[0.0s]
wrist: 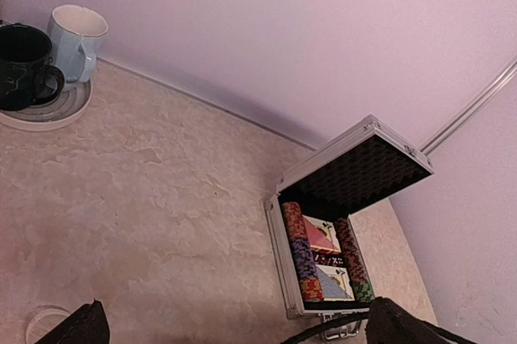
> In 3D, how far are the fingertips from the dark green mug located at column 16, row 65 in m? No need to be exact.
0.36
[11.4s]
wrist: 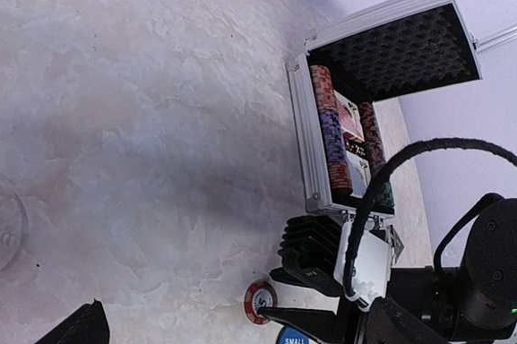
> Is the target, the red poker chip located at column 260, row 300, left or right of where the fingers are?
right
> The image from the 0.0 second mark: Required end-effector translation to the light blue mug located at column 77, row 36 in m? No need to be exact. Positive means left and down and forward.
(+0.19, -0.08, +0.31)
